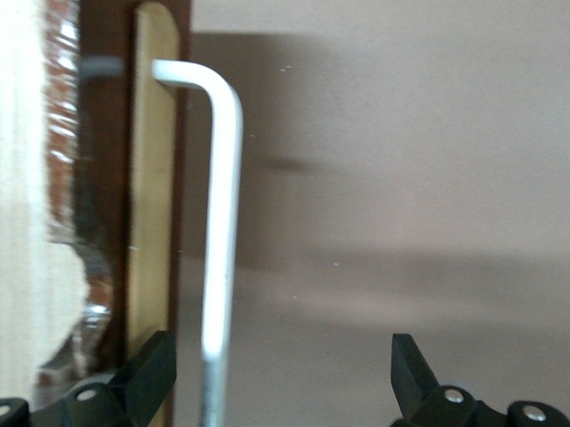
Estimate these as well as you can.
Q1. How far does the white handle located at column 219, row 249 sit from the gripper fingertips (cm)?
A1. 5.6 cm

